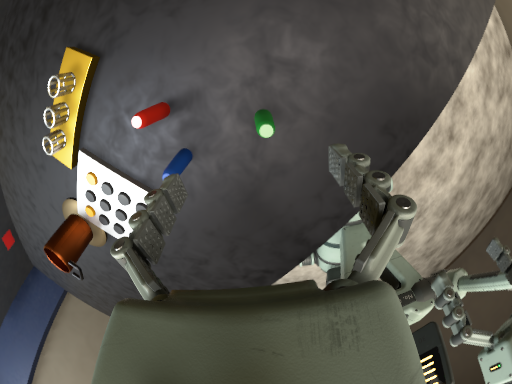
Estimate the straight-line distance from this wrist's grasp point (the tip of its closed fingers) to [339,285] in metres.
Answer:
0.110

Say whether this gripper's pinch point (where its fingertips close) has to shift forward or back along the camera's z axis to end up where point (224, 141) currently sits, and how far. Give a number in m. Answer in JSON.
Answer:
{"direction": "forward", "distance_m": 0.204}

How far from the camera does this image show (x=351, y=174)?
105 millimetres

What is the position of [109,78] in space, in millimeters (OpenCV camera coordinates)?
(-287, -223, 268)

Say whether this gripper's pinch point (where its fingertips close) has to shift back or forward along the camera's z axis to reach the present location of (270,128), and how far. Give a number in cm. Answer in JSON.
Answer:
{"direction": "forward", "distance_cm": 9.9}

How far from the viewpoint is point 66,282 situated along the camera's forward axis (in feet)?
2.540

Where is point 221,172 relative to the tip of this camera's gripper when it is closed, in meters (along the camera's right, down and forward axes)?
(-0.066, -0.022, 0.238)

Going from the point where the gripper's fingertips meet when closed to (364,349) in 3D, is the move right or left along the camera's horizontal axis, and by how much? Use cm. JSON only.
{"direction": "right", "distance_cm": 2.3}

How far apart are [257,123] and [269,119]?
1.7 centimetres

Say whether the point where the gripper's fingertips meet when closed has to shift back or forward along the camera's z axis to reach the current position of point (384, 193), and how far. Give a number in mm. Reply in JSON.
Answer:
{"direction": "back", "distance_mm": 66}

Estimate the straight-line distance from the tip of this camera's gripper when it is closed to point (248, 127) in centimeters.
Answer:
21.5

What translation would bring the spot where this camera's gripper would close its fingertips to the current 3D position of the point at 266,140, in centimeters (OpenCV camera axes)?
(2.1, -7.8, 20.4)

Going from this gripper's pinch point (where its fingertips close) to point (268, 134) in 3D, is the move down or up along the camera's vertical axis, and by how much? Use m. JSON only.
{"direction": "up", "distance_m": 0.059}

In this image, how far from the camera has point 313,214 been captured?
0.448m

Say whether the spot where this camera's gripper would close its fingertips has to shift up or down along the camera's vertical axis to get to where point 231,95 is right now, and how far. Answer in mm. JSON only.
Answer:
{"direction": "up", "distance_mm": 148}

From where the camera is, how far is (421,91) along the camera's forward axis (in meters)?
0.280

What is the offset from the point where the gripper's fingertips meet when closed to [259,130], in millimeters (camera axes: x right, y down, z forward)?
(7, -64, 101)

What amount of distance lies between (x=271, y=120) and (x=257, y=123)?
0.020m

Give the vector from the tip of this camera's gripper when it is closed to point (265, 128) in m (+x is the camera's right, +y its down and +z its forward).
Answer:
(0.014, -0.066, 0.099)

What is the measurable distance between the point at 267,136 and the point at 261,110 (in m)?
0.084
